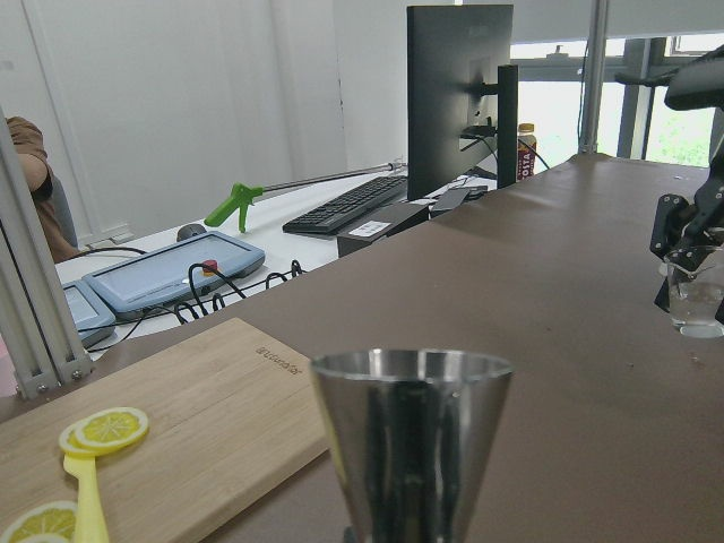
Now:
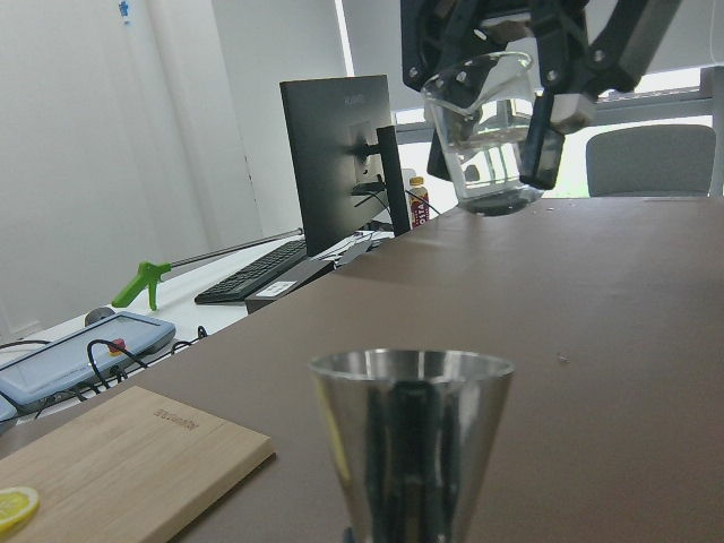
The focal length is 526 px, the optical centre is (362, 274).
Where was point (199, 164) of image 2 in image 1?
[291, 84]
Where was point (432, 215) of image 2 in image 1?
[539, 167]
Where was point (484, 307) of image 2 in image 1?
[605, 284]
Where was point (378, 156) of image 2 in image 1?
[494, 97]
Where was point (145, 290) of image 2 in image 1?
[236, 211]
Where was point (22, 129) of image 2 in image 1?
[124, 31]
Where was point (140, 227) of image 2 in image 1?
[227, 143]
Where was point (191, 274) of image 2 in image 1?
[280, 199]
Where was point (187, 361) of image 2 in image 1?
[283, 298]
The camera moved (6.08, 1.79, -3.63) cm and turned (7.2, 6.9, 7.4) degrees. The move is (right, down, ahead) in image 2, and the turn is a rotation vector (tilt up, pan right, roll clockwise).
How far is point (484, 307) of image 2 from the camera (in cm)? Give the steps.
Match in image 1: (605, 284)
Lens distortion: small
Corrected for the turn = (605, 284) rotated by (-7.2, -6.9, -7.4) degrees = (537, 322)
Parallax in x = 537 - 484 = 53 px
Pixels from centre = 537 - 362 = 175 px
Depth = (focal length × move right - pixels from centre × move ahead) / parallax = (526 × 6.08 - 175 × (-3.63)) / 53 = (3198.08 - (-635.25)) / 53 = 3833.33 / 53 = 72.3 cm
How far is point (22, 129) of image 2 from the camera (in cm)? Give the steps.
Match in image 1: (124, 31)
Lens distortion: small
Corrected for the turn = (124, 31) rotated by (-7.2, -6.9, -7.4) degrees = (30, 131)
Parallax in x = 30 - 22 = 8 px, too small to triangulate
Estimated depth ≈ 227.9 cm
